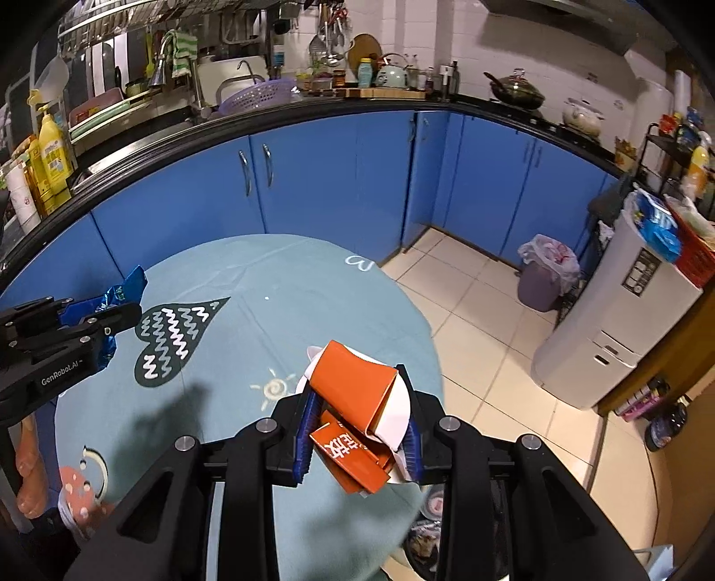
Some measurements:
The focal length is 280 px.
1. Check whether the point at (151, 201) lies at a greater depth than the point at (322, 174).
No
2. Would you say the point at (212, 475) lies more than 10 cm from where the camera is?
No
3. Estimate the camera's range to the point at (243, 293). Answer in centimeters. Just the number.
35.8
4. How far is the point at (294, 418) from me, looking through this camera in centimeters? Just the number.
8.0
